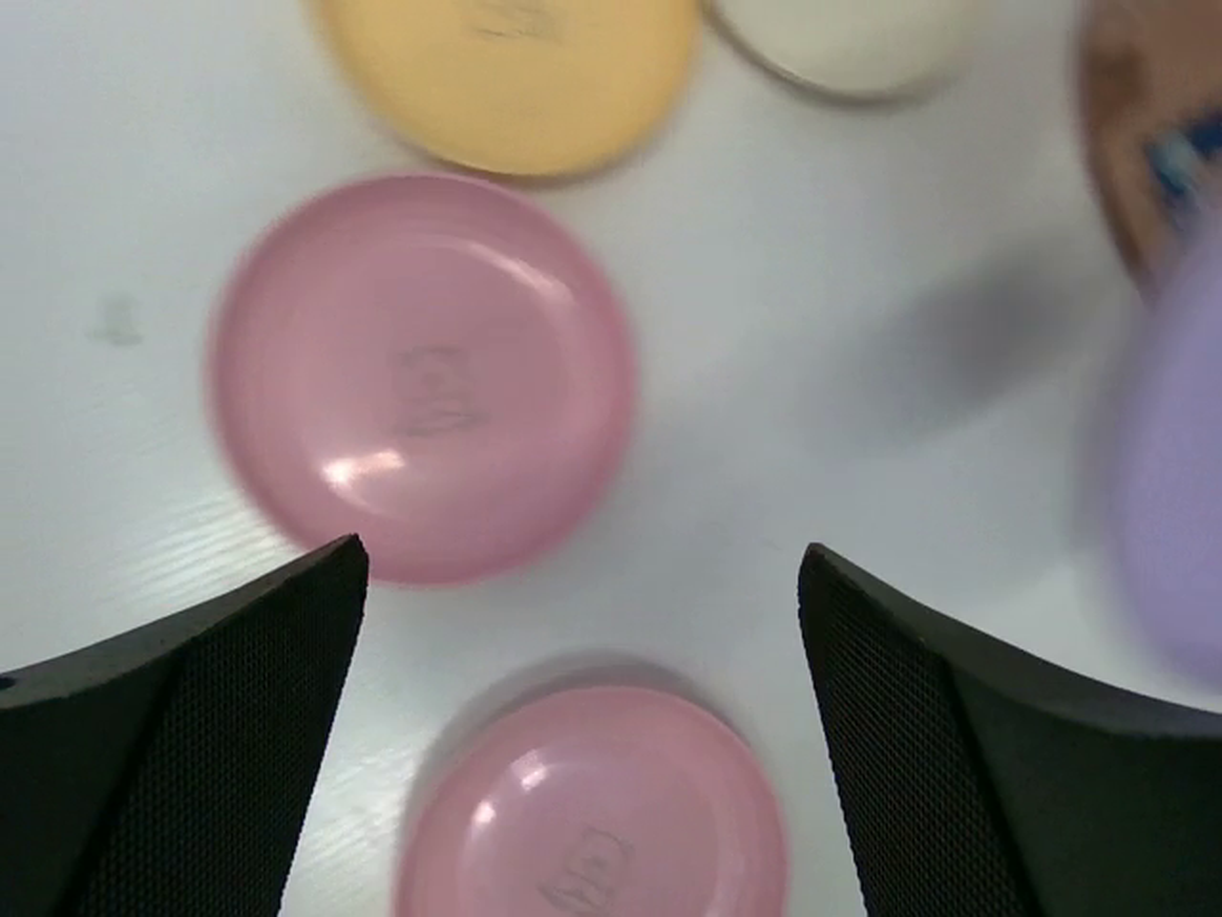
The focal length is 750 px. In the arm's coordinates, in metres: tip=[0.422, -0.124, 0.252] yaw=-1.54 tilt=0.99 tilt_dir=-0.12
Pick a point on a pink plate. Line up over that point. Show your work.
Pink plate: at (426, 367)
Where the gripper would land: (495, 537)
Offset right in the picture ≈ -0.036 m
Offset up in the picture ≈ 0.085 m
Picture right, in the arm's axes = (cos(yaw), sin(yaw)) = (cos(-1.54), sin(-1.54)) = (0.031, -1.000)
Picture up, in the arm's axes = (-sin(yaw), cos(yaw)) = (1.000, 0.031)
Move = offset right · picture right + offset up · picture up = -0.036 · (0.031, -1.000) + 0.085 · (1.000, 0.031) = (0.084, 0.039) m
Goal = tip + move = (0.422, -0.124) + (0.084, 0.039) = (0.506, -0.085) m
Distance to move = √(0.084² + 0.039²) = 0.093 m
Lined up before moving (within 0.02 m)? 0.093 ≥ 0.02, so no
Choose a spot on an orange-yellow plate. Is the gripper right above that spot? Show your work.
Orange-yellow plate: at (510, 86)
Where the gripper would land: (495, 537)
Offset right in the picture ≈ 0.001 m
Offset up in the picture ≈ 0.234 m
Picture right, in the arm's axes = (cos(yaw), sin(yaw)) = (cos(-1.54), sin(-1.54)) = (0.031, -1.000)
Picture up, in the arm's axes = (-sin(yaw), cos(yaw)) = (1.000, 0.031)
Move = offset right · picture right + offset up · picture up = 0.001 · (0.031, -1.000) + 0.234 · (1.000, 0.031) = (0.234, 0.006) m
Goal = tip + move = (0.422, -0.124) + (0.234, 0.006) = (0.656, -0.118) m
Distance to move = √(0.234² + 0.006²) = 0.234 m
Lined up (within 0.02 m)? 0.234 ≥ 0.02, so no
